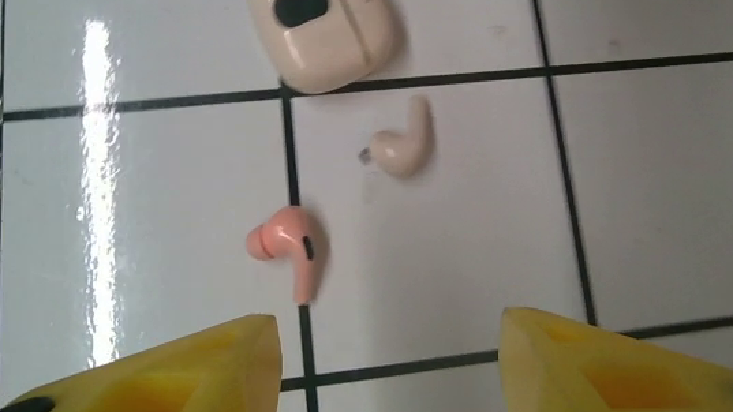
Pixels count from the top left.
If the pink earbud at column 288, row 247 were in the middle of the frame, which direction, left or right, would the camera turn to put the cream earbud at column 404, row 149 there instead?
right
In the camera's image, would moving the pink earbud at column 288, row 247 straight to the left head it toward the cream earbud at column 404, row 149?
no
